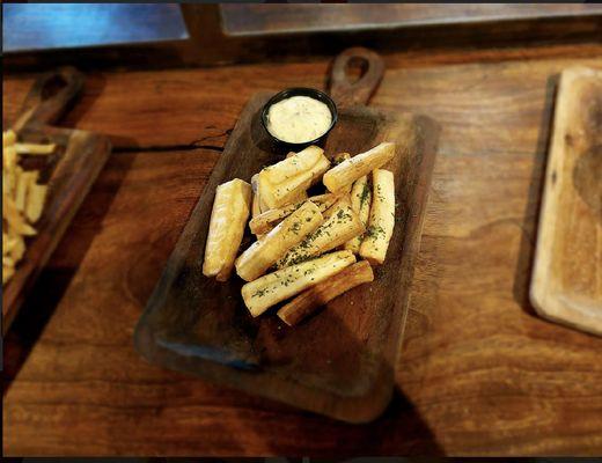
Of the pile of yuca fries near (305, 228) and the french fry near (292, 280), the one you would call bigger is the pile of yuca fries.
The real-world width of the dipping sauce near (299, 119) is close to five centimetres.
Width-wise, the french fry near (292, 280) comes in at two centimetres.
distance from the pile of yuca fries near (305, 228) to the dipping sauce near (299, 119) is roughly nine centimetres
